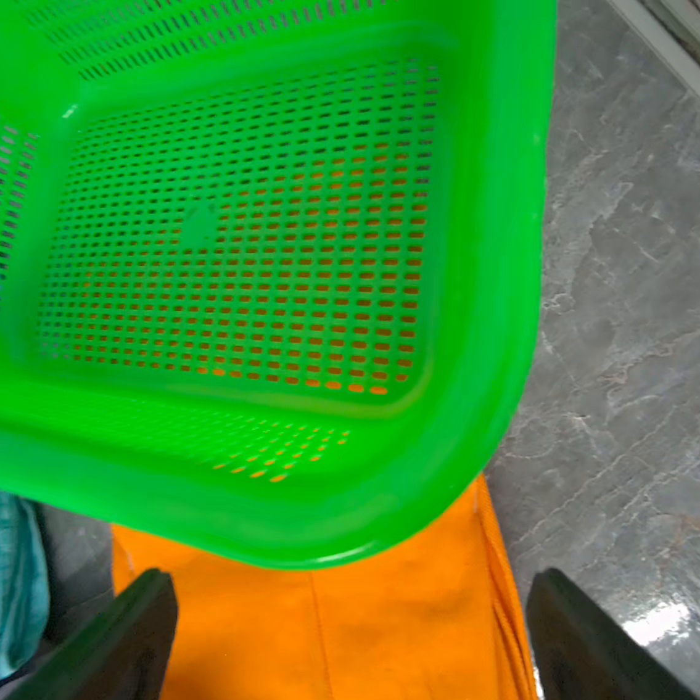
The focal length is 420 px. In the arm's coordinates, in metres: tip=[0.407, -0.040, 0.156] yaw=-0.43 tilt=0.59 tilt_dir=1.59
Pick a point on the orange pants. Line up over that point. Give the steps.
Orange pants: pixel (329, 654)
Spot straight below the gripper: (417, 477)
Gap right in the image ≈ -0.042 m
Gap up in the image ≈ -0.081 m
Image right, in the arm's axes = (cos(yaw), sin(yaw)) = (cos(-0.43), sin(-0.43)) = (0.909, -0.417)
Image up, in the arm's axes = (-sin(yaw), cos(yaw)) = (0.417, 0.909)
Move = gap right × image right + gap up × image up = -0.042 × (0.909, -0.417) + (-0.081) × (0.417, 0.909) = (-0.072, -0.056) m
Target = tip + move = (0.407, -0.040) + (-0.072, -0.056) = (0.335, -0.096) m
Length of the move = √((-0.072)² + (-0.056)²) = 0.091 m
Lined up already (within 0.02 m)? 0.091 ≥ 0.02, so no
